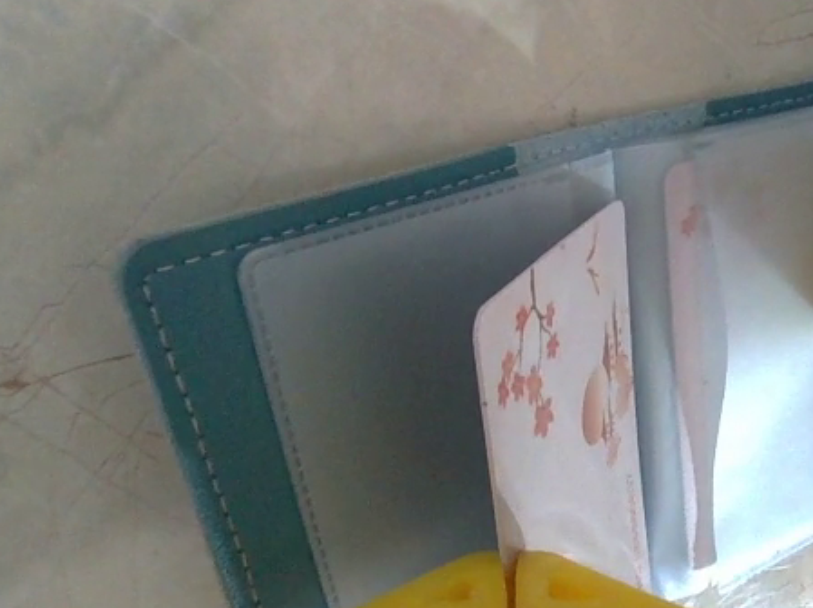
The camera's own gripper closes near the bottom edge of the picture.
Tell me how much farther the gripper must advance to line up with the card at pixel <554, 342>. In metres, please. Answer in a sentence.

For the fingertips to be even with the card at pixel <554, 342>, the arm must advance 0.03 m.

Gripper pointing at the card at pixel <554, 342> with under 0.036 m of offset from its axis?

yes

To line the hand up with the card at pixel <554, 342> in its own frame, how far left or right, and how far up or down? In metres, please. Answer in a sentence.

In the gripper's own frame, pointing the fingers straight at the card at pixel <554, 342> calls for a shift of 0.01 m to the right and 0.02 m up.

